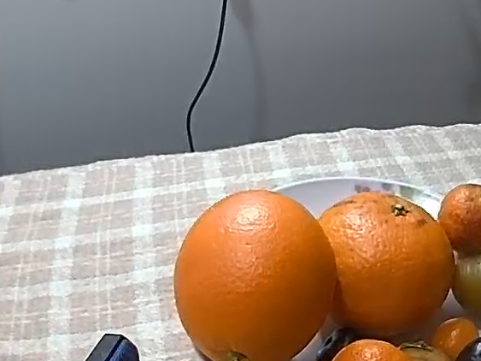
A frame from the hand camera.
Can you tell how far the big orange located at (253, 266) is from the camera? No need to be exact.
0.18 m from the camera.

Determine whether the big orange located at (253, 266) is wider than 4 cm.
Yep.

